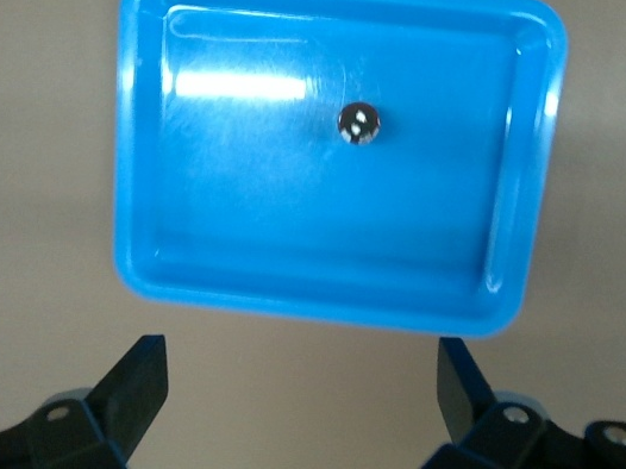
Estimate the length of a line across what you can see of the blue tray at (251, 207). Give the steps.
Actual size ≈ 33.5 cm
Opposite edges: (116, 125), (546, 172)
Size in pixels = √((546 - 116)² + (172 - 125)²) = 433 px
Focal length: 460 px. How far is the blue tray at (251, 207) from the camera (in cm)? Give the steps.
Distance = focal length × actual size / size in pixels = 460 × 33.5 / 433 = 35.6 cm
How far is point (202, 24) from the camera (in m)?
0.370
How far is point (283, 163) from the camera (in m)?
0.388
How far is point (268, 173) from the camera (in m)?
0.389
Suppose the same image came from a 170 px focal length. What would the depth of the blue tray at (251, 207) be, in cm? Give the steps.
Distance = focal length × actual size / size in pixels = 170 × 33.5 / 433 = 13.2 cm
